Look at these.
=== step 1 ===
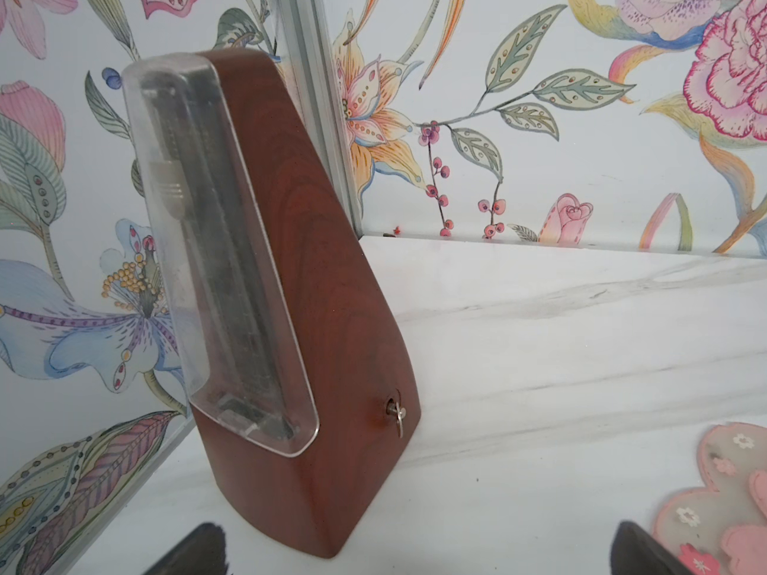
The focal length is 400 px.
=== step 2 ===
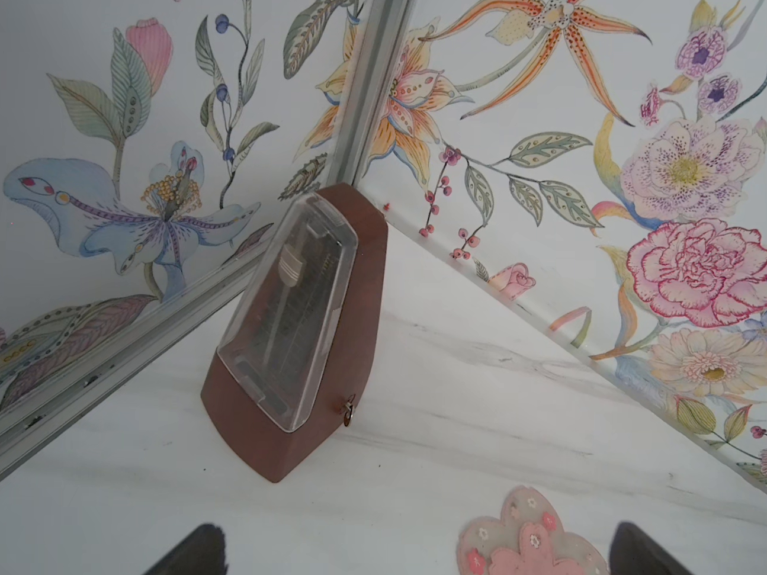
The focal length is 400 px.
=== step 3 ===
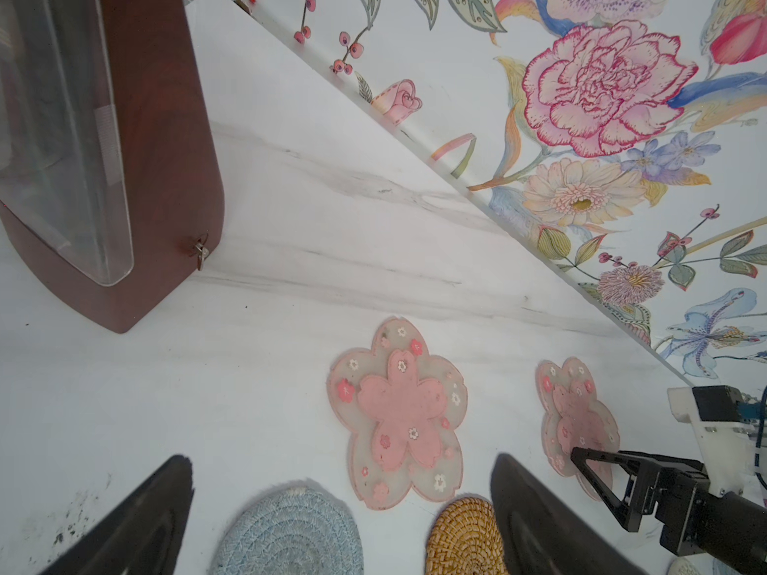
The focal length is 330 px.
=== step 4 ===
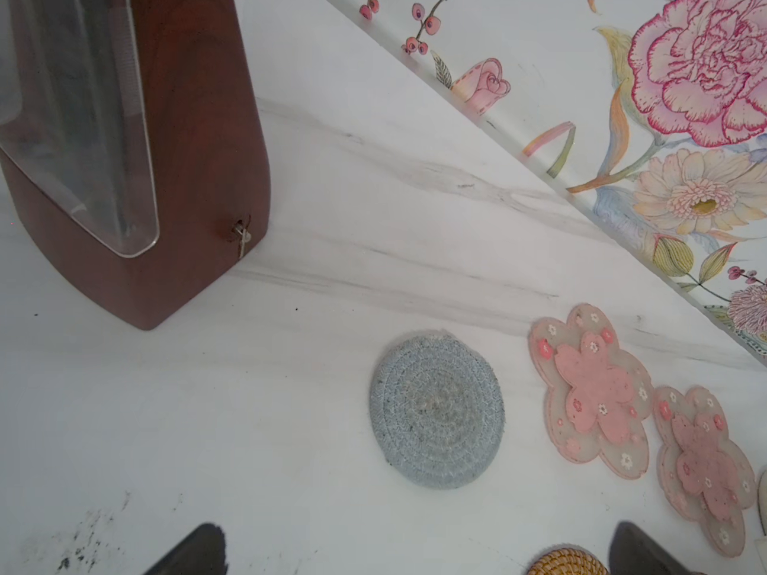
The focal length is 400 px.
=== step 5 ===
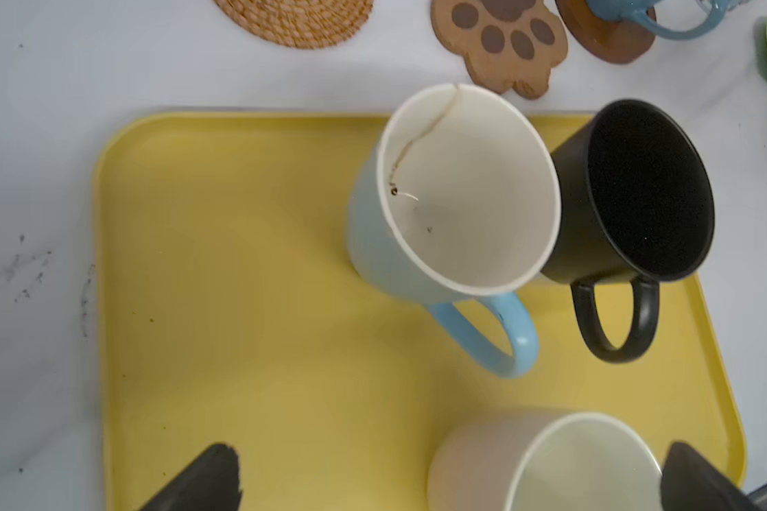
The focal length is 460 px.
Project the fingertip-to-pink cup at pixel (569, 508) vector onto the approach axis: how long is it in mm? around 77mm
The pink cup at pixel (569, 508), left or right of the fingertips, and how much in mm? right: 59mm
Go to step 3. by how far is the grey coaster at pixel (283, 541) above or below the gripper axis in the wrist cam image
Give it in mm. down: 164mm
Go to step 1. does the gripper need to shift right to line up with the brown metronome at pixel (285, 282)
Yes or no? no
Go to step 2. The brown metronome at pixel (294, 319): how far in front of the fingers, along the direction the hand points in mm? around 144mm
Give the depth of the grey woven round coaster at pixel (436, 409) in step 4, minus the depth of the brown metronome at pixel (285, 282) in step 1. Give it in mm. 135mm
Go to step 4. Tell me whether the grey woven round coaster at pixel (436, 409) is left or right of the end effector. right
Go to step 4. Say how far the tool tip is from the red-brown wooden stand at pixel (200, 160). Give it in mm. around 172mm
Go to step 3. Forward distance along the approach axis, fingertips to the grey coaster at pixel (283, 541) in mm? around 71mm
